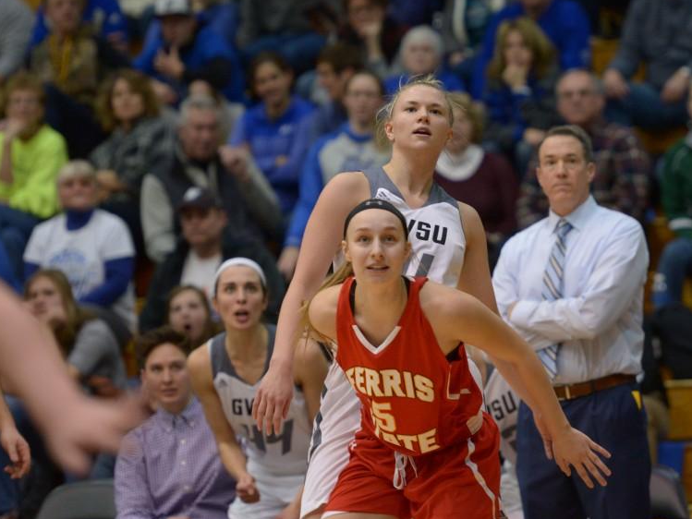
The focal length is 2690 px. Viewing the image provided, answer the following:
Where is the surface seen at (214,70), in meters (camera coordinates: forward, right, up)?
(20.53, -1.00, 1.44)

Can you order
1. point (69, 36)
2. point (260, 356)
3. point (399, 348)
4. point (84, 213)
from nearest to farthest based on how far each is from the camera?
point (399, 348)
point (260, 356)
point (84, 213)
point (69, 36)

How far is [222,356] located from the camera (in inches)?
473

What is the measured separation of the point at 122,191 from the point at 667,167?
3.99m

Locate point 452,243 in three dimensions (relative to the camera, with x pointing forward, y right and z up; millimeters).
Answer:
(9259, 366, 56)

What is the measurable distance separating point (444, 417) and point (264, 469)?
148 inches

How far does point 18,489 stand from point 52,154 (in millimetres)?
4730

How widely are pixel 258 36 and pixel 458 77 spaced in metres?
3.02

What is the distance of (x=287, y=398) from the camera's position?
851 cm

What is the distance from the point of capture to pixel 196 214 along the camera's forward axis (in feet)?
55.0

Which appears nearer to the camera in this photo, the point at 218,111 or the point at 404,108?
the point at 404,108

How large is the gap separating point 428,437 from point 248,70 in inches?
518

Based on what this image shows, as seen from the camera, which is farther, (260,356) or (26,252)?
(26,252)

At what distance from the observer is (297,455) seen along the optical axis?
1213cm

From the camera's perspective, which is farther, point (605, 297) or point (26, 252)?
point (26, 252)

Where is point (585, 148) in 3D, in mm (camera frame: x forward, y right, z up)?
(10688, 953, 444)

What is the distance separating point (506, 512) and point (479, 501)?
332 cm

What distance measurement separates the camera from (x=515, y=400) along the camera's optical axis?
12021mm

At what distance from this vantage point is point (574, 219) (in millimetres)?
10720

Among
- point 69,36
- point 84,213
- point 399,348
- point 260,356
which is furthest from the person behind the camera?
point 69,36

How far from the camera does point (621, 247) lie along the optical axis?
10.5 metres

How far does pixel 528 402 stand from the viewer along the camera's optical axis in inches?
343

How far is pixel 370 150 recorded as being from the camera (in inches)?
677
